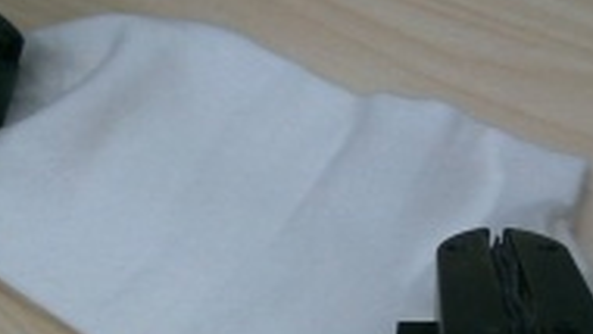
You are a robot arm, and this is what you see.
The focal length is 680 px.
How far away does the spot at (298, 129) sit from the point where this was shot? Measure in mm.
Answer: 171
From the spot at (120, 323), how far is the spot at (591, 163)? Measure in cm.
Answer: 10.8
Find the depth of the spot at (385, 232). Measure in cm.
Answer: 14.6
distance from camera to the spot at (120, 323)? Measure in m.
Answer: 0.153
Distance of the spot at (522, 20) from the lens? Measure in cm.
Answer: 17.3
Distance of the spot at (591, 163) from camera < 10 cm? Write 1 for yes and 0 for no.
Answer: 0
